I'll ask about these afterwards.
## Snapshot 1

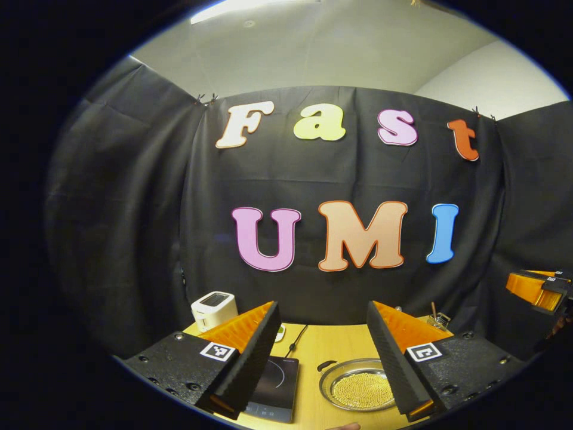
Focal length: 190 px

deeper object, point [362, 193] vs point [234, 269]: Point [234, 269]
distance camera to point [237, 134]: 83.8 cm
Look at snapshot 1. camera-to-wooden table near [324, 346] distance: 55.0 cm
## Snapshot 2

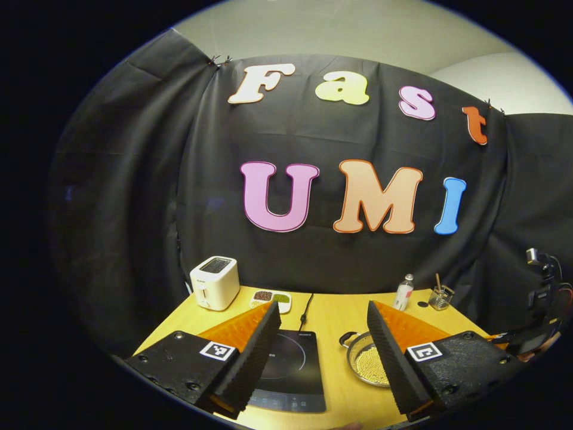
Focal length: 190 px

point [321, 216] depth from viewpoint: 69.3 cm
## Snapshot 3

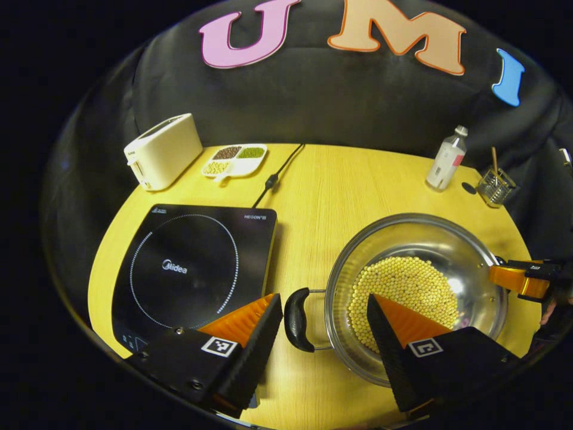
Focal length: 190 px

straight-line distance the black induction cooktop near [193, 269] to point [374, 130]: 51.7 cm
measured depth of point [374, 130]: 41.4 cm
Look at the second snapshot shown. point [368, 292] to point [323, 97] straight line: 96.5 cm
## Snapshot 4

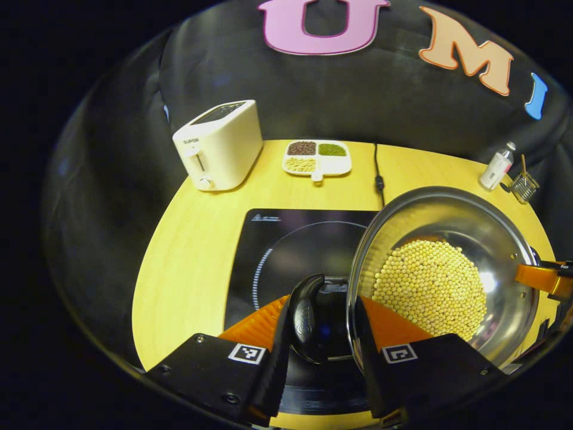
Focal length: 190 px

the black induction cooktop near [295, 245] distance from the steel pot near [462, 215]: 21.8 cm
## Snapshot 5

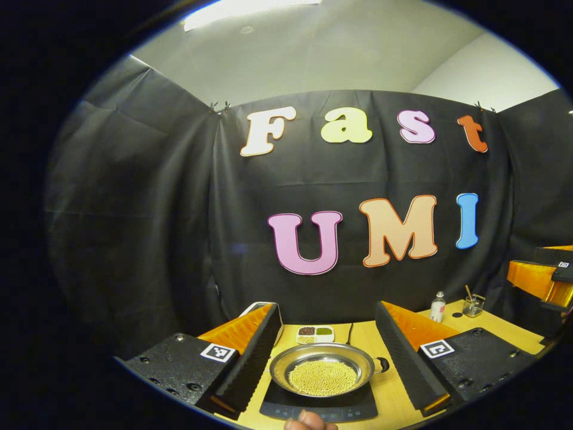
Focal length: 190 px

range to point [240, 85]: 147.4 cm
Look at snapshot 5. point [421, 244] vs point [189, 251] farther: Point [189, 251]
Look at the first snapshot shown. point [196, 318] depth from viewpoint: 57.6 cm
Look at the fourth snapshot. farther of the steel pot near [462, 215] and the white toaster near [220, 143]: The white toaster
